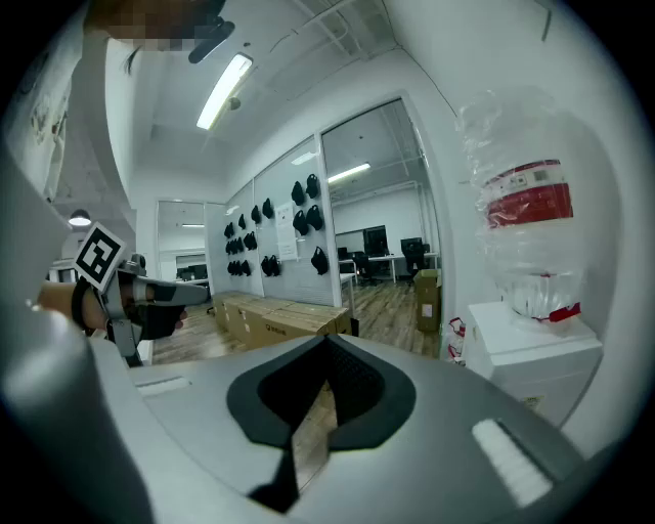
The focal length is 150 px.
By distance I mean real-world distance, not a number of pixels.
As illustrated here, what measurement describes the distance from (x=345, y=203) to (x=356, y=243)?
1487 millimetres

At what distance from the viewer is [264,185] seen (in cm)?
198.0

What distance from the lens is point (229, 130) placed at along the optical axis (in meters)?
2.019

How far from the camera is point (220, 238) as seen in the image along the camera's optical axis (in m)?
2.789

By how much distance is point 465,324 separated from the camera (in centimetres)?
72.7

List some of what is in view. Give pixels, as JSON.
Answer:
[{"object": "dispenser", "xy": [532, 353]}]

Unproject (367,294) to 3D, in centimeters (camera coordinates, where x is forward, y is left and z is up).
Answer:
(362.3, -99.9, -84.1)

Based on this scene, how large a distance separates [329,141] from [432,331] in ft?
13.552

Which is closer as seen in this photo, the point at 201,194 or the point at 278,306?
the point at 278,306

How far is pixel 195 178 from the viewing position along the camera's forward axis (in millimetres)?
2312

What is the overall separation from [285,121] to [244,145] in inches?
46.90

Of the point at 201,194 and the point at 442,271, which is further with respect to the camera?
the point at 201,194

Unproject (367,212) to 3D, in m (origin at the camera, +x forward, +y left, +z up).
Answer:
(4.994, -1.391, 1.584)

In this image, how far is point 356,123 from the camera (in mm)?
2592

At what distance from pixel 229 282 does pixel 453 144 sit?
12.552 feet

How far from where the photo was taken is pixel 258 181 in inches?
81.32

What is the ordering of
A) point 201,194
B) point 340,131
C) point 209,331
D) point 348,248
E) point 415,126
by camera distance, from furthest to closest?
point 348,248 > point 340,131 > point 201,194 > point 209,331 > point 415,126

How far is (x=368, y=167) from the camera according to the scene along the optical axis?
313.0 centimetres
